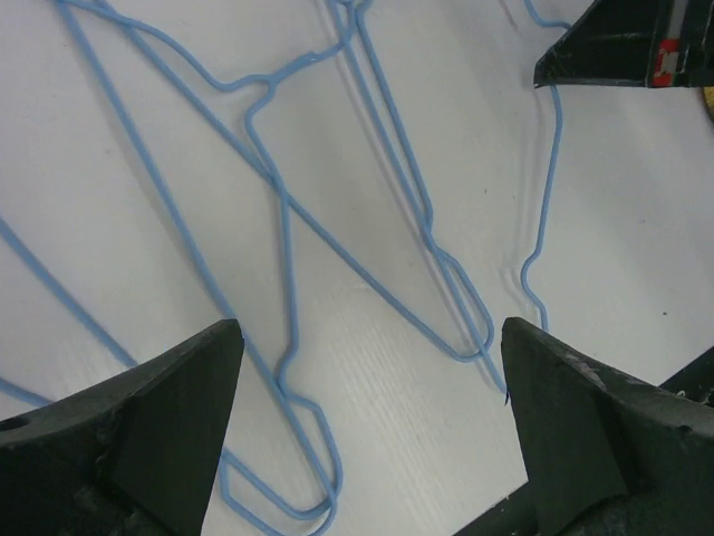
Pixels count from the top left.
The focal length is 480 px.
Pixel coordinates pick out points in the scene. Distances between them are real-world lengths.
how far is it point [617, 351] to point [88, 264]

32.1cm.

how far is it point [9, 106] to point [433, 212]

22.4cm.

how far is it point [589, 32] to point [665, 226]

15.8cm.

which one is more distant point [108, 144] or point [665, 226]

Point [665, 226].

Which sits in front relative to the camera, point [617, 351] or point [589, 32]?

Point [589, 32].

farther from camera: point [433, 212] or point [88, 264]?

Point [433, 212].

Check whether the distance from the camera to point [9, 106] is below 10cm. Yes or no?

No.

